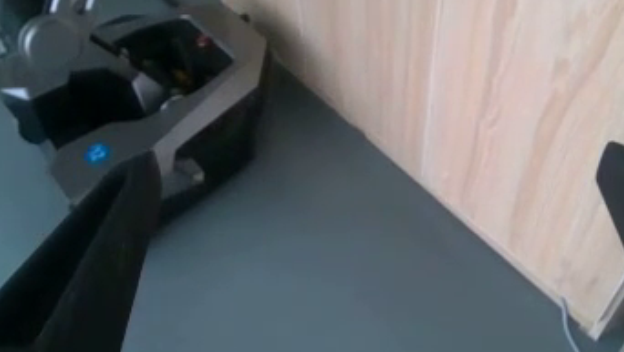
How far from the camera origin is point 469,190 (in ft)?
3.336

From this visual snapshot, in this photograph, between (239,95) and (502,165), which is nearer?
(502,165)

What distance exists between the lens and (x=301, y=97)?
133.0 centimetres

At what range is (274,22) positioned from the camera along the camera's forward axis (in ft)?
4.245

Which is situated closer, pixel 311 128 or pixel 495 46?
pixel 495 46

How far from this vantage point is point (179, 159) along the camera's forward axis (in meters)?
1.074

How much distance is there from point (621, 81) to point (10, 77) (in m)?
0.987

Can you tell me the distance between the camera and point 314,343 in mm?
1002

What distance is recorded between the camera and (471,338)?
0.981 m

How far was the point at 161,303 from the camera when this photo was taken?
3.534 ft

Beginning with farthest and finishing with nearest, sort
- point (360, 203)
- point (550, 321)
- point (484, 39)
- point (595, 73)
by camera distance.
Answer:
1. point (360, 203)
2. point (550, 321)
3. point (484, 39)
4. point (595, 73)

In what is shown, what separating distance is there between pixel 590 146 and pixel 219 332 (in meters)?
0.655

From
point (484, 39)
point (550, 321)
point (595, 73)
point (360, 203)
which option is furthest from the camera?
point (360, 203)

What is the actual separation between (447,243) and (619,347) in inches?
12.60

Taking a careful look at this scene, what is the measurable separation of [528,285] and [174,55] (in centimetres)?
82.7

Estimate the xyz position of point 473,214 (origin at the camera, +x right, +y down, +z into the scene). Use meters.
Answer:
(0.285, 0.067, 1.043)

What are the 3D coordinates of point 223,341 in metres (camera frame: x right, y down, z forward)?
(-0.146, 0.282, 1.022)

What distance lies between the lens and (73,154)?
1.025 meters

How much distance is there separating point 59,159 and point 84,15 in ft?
0.790

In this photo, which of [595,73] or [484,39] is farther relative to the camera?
[484,39]

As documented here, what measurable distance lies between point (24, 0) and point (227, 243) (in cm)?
52.7

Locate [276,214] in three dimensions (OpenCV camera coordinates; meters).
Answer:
(-0.063, 0.074, 1.160)

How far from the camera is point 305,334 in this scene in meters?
1.014
